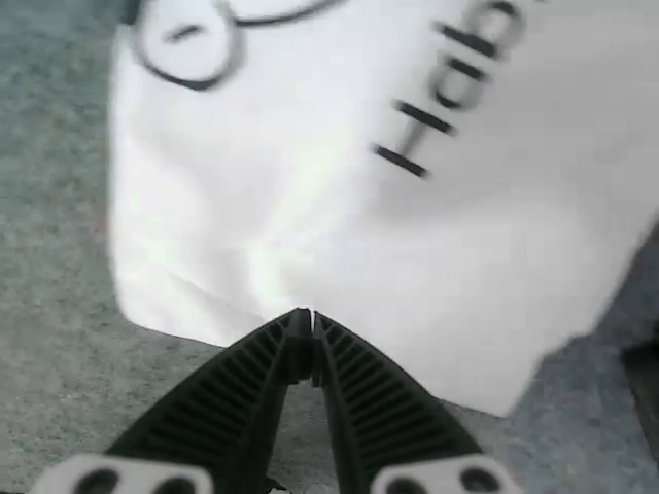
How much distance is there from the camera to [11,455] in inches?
10.14

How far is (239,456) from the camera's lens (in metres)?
0.083

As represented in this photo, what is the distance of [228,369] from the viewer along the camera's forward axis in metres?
0.104

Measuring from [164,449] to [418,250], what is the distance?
4.51 inches

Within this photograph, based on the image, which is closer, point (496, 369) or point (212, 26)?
point (212, 26)

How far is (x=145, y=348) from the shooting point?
0.209m

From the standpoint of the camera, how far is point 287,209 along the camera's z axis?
167 millimetres

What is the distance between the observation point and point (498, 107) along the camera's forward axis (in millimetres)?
144

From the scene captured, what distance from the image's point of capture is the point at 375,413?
0.305 feet

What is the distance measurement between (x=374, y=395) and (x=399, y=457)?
17mm

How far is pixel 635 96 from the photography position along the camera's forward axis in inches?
5.52

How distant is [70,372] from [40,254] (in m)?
0.067

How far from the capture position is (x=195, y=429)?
87mm

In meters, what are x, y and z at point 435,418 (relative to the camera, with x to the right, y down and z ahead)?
(0.019, 0.033, 0.091)

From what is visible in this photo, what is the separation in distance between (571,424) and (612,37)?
0.550ft

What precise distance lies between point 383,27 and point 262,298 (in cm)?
11.1

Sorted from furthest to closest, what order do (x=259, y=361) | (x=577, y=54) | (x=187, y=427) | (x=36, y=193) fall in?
(x=36, y=193) → (x=577, y=54) → (x=259, y=361) → (x=187, y=427)

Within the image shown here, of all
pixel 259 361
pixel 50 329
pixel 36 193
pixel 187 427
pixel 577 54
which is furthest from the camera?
pixel 50 329

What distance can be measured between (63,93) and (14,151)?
3.2 cm

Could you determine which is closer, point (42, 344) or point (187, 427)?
point (187, 427)

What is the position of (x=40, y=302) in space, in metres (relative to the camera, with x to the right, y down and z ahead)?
(-0.128, 0.023, 0.199)

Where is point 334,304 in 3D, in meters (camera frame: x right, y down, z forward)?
(-0.002, 0.023, 0.189)

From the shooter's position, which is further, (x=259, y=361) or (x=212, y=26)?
(x=212, y=26)
